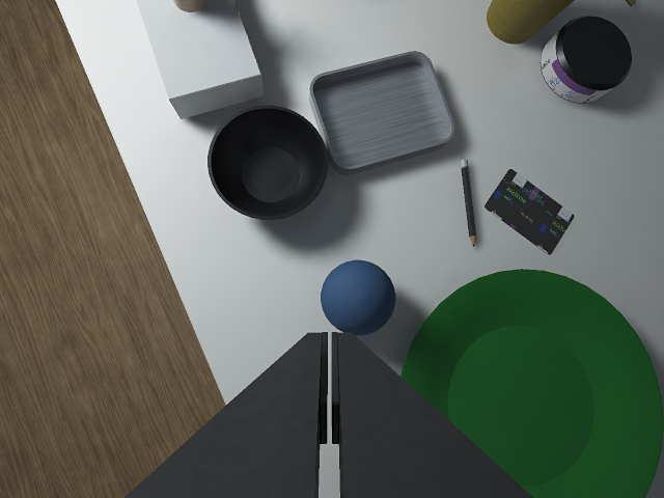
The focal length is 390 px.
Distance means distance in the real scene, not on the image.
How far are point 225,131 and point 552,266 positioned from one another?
0.353m

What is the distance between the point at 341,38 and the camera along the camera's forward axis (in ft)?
1.380

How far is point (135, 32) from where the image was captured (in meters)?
0.399

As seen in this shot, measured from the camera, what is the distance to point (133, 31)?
39.9cm

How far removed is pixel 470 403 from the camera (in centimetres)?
37.6

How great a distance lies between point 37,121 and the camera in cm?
104.0

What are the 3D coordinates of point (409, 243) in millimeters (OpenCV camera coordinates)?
(78, -6, 397)

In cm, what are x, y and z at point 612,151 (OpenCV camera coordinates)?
(31.0, -10.7, 43.4)

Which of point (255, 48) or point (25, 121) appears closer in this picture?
point (255, 48)

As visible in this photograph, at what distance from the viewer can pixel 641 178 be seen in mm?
433

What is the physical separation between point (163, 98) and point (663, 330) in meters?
0.567

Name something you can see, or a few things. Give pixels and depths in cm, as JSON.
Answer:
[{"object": "ball", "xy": [358, 297], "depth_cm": 31.7}, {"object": "bowl", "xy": [268, 162], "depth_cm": 39.0}, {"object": "box", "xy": [201, 55], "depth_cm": 36.1}, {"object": "card", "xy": [529, 212], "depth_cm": 41.3}, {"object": "plate", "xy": [544, 384], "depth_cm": 38.6}, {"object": "tray", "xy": [381, 112], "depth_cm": 41.0}]

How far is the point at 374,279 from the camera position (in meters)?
0.325

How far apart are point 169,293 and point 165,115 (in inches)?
28.17

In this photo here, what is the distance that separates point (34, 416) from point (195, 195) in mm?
927

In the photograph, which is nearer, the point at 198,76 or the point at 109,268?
the point at 198,76

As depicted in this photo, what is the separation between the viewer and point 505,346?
388 mm

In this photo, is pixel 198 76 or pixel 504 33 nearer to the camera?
pixel 198 76
